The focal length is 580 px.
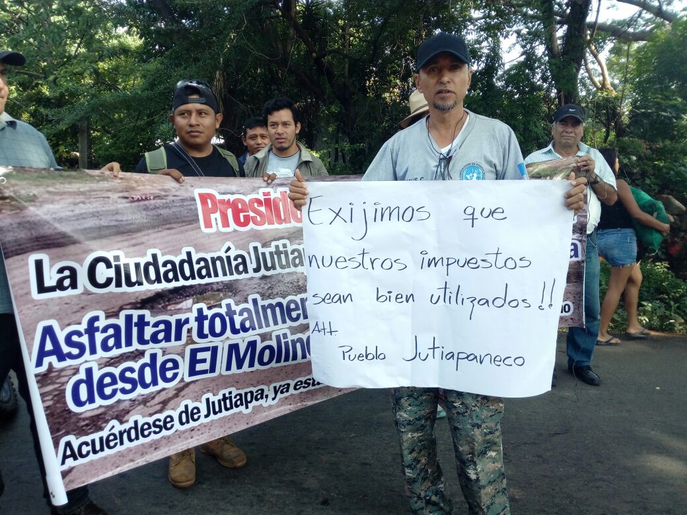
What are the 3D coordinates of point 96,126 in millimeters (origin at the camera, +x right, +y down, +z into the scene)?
(-4165, -2214, 9820)

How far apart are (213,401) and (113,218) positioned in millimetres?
975

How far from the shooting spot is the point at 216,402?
111 inches

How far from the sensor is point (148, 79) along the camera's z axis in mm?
8250

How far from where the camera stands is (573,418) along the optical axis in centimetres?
394

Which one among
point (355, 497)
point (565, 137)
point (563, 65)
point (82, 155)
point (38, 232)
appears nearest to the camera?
point (38, 232)

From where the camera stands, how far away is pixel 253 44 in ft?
27.8

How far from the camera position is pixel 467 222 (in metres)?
2.37

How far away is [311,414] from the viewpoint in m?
4.10

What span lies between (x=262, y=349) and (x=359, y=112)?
666cm

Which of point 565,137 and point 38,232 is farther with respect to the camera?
point 565,137

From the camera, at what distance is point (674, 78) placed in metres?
9.27

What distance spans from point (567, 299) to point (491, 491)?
209 centimetres

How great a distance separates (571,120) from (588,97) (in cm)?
538

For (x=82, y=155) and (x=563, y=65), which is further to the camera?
(x=82, y=155)

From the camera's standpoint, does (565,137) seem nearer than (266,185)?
No

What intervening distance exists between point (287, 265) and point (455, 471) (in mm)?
1463

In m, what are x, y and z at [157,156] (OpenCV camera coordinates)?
(-1.02, -0.55, 3.18)

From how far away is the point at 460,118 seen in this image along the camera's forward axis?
2510 millimetres

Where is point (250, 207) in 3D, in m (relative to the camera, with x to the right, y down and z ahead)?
(-0.49, -0.26, 3.03)

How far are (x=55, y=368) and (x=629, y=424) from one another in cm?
349

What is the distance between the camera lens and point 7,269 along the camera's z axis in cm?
231

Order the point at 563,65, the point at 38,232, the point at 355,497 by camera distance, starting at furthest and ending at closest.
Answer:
the point at 563,65
the point at 355,497
the point at 38,232
